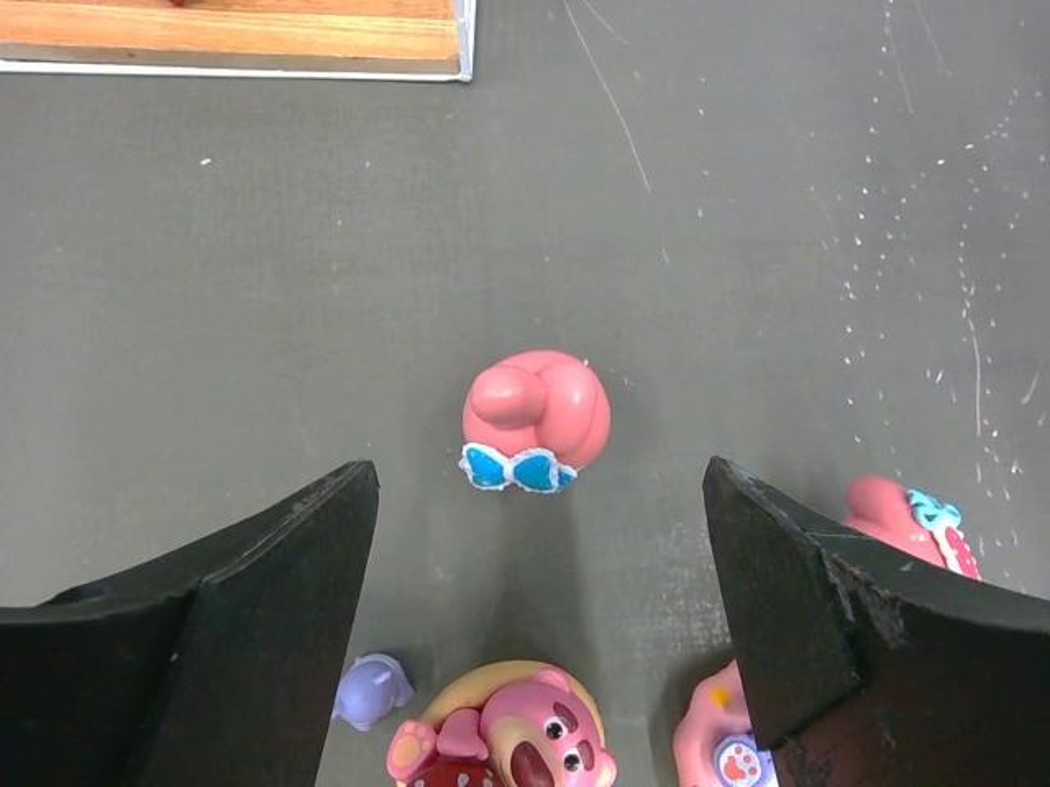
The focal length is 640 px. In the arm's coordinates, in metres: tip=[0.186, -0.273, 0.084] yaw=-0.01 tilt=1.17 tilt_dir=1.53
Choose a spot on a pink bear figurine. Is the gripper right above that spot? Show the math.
Pink bear figurine: at (534, 730)
Where the gripper would land: (530, 493)
Gap right in the picture ≈ 0.003 m
Gap up in the picture ≈ -0.061 m
Picture right, in the arm's axes = (cos(yaw), sin(yaw)) = (cos(-0.01), sin(-0.01)) = (1.000, -0.010)
Picture up, in the arm's axes = (-sin(yaw), cos(yaw)) = (0.010, 1.000)
Move = gap right · picture right + gap up · picture up = 0.003 · (1.000, -0.010) + (-0.061) · (0.010, 1.000) = (0.002, -0.061) m
Target = tip + move = (0.186, -0.273) + (0.002, -0.061) = (0.188, -0.334) m
Length of the move = √(0.002² + (-0.061)²) = 0.061 m
Lined up (within 0.02 m)? 0.061 ≥ 0.02, so no
